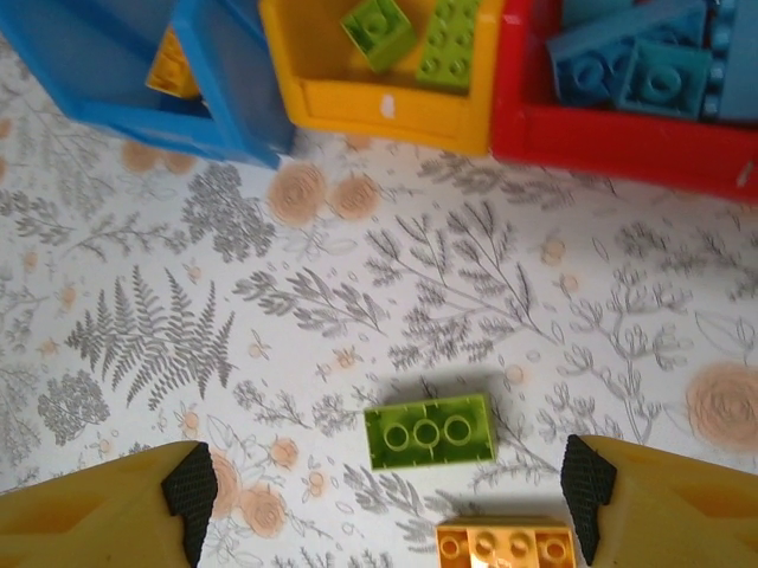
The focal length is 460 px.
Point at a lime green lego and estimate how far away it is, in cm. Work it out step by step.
Location: (443, 431)
Edges: (369, 441), (492, 426)
Span in pixels = sqrt((492 - 369)^2 + (441 - 426)^2) = 124 px
True span: about 6.4 cm
Depth = focal length * true span / span in pixels = 460 * 6.4 / 124 = 23.7 cm
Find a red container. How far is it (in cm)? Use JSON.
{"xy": [706, 159], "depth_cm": 18.7}
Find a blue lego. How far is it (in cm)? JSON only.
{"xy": [590, 56], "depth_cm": 21.4}
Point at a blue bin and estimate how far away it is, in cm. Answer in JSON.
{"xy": [90, 50], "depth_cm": 29.5}
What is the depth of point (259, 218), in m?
0.31
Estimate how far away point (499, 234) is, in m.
0.25
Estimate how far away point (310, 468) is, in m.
0.27
